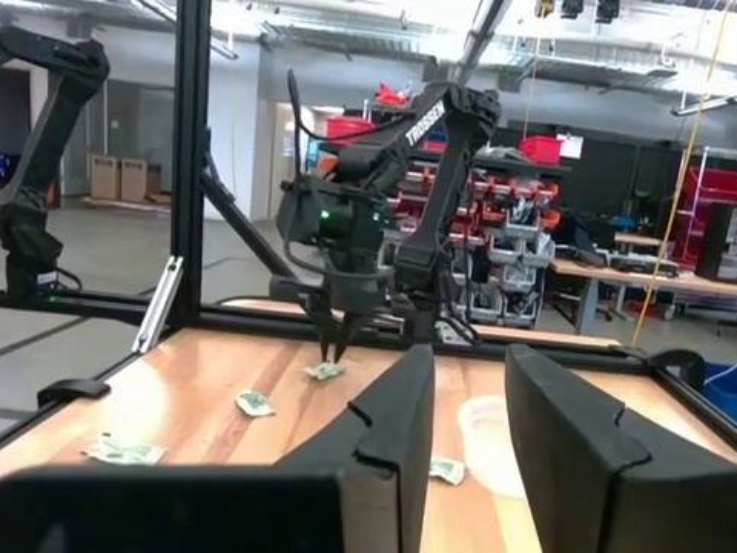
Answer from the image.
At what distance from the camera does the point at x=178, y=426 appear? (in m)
0.502 m
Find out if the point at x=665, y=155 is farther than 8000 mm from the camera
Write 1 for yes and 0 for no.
0
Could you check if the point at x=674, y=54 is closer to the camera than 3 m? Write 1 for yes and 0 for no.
0
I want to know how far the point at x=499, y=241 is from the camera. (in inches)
87.1 in
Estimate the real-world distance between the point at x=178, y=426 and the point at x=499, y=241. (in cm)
190.3 cm
